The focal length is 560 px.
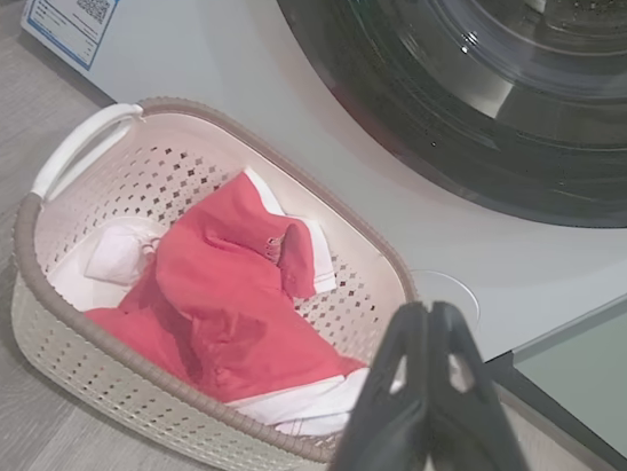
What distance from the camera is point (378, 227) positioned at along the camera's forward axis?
605 millimetres

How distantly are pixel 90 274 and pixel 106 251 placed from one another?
25mm

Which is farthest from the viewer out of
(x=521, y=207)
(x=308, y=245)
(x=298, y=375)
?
(x=308, y=245)

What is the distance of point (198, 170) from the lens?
559 mm

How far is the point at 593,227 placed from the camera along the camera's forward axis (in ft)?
1.483

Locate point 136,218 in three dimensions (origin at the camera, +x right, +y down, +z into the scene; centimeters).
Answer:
(-15.9, -1.4, 57.2)

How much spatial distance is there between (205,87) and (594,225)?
15.23 inches

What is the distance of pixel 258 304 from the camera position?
453mm

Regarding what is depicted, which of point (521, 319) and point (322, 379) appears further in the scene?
point (521, 319)

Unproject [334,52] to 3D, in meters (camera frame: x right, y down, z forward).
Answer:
(0.019, -0.144, 0.464)

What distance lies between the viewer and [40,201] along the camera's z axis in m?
0.401

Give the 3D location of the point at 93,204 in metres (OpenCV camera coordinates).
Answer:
(-0.178, -0.024, 0.520)

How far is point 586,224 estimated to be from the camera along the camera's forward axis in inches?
17.82

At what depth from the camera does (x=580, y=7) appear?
16.97 inches

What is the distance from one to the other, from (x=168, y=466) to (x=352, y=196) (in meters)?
0.304

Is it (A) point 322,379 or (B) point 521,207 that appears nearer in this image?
(A) point 322,379

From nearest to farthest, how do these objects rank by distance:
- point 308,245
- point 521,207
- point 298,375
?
point 298,375 < point 521,207 < point 308,245

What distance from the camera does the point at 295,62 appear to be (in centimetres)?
52.7

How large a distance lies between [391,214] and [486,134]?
0.160 meters

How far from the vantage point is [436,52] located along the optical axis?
44.5 centimetres

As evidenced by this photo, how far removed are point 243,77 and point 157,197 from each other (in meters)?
0.137

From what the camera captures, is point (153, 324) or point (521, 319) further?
point (521, 319)

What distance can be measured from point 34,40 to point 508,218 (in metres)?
0.532
